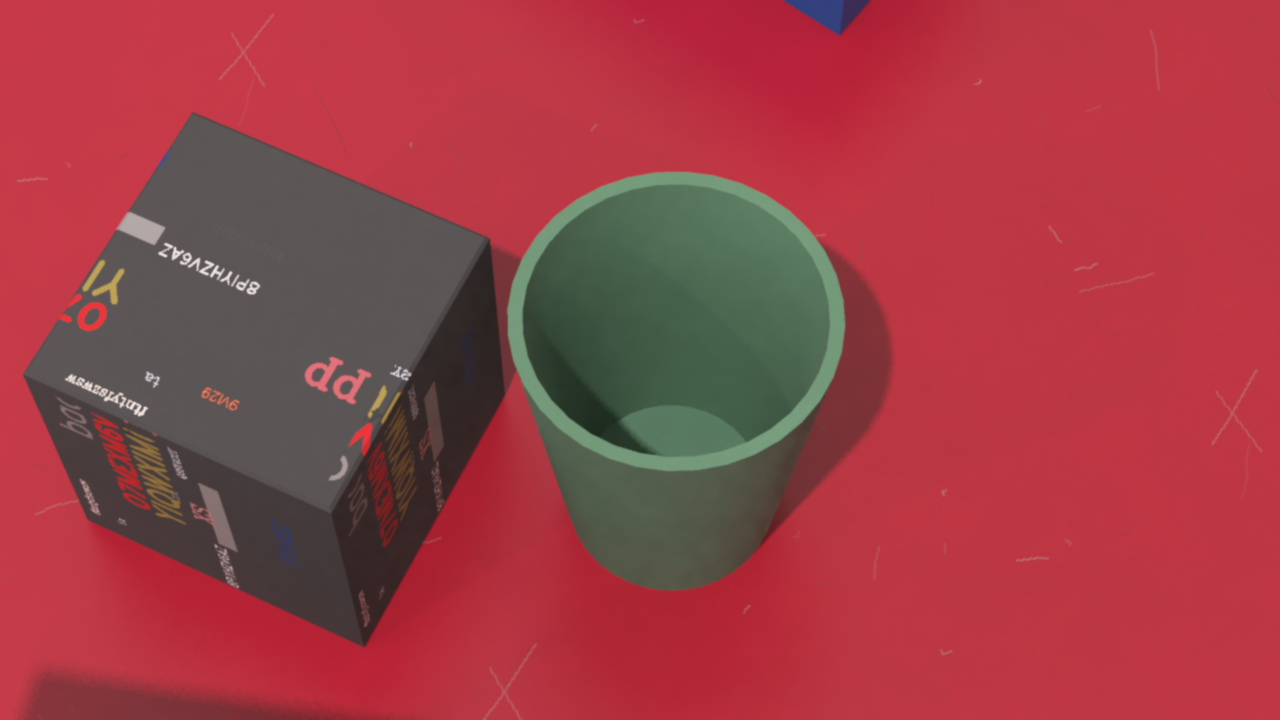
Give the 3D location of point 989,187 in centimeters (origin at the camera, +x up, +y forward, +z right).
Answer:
(4.2, 66.9, 8.5)

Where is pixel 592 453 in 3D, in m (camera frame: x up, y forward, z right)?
(-0.018, 0.543, -0.009)

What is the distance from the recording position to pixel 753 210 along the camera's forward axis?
1.863 feet

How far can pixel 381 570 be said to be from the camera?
602 mm

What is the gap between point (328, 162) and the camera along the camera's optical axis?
672 mm

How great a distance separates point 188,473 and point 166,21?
16.6 centimetres

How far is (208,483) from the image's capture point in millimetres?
567

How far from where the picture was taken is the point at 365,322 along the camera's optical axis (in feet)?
1.858

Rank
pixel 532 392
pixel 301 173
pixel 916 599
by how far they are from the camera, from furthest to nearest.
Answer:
pixel 916 599, pixel 301 173, pixel 532 392

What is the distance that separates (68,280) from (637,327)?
0.144 metres

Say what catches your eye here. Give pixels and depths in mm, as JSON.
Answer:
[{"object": "box", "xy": [274, 375], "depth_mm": 561}]

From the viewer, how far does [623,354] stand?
61.6cm

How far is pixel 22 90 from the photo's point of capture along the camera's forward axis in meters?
0.681

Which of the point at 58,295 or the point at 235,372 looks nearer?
the point at 235,372

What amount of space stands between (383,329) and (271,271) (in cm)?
2.7

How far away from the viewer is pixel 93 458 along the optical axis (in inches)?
23.14

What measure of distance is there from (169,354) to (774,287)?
12.7 centimetres

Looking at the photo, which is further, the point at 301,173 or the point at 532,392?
the point at 301,173
